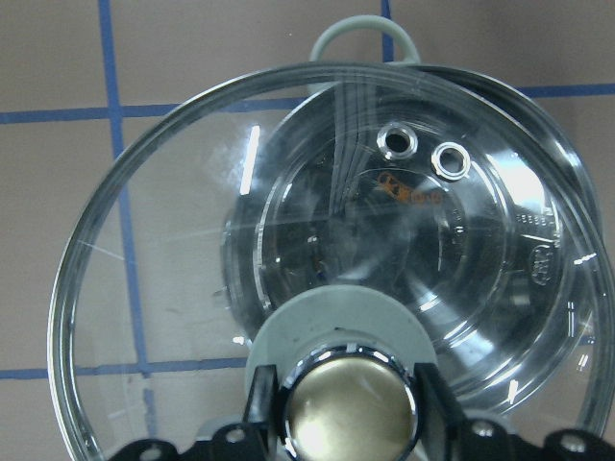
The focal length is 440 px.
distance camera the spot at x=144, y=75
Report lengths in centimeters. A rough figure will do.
About 39 centimeters

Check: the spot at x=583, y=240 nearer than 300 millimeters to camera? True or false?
True

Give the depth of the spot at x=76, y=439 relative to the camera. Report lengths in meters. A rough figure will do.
About 0.19 meters

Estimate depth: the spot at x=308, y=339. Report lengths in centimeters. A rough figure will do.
About 15 centimeters

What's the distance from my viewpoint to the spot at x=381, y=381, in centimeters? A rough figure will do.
About 13 centimeters

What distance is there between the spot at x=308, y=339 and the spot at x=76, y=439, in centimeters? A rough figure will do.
About 12 centimeters

